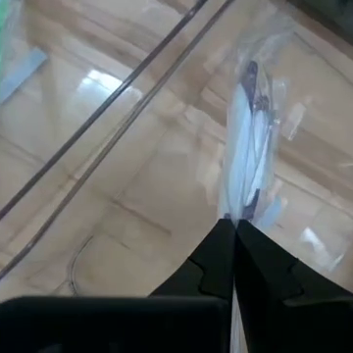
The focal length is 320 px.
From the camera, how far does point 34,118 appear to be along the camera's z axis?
8.12 inches

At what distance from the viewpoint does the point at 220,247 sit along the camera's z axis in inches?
3.18

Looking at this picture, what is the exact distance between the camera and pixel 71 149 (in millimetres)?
208

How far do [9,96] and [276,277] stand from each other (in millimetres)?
199

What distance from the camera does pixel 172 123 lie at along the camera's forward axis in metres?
0.210

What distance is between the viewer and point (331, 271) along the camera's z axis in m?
0.216

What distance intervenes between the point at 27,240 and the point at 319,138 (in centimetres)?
20.4

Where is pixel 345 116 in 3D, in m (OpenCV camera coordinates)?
(0.119, -0.042, 0.214)

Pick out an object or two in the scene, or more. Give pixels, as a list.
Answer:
- clear bins (134,88)

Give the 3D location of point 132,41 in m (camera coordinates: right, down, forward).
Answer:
(-0.028, -0.086, 0.207)

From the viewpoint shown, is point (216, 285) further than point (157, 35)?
No

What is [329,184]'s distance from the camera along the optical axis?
0.215m

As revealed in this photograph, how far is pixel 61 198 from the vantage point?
20.8 centimetres

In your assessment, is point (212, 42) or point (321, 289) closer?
point (321, 289)

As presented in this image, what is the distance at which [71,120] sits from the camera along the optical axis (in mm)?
207

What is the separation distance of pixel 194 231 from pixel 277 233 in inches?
2.23

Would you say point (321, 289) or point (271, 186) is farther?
point (271, 186)

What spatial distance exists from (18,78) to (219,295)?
0.648 ft
